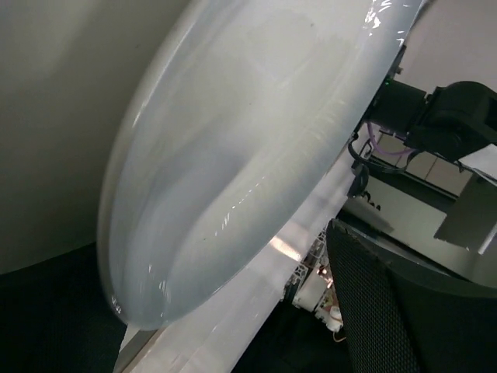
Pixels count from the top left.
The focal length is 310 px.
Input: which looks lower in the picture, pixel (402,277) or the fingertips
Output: Pixel (402,277)
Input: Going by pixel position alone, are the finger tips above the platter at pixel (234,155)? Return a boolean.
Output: False
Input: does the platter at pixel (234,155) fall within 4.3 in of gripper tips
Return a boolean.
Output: True
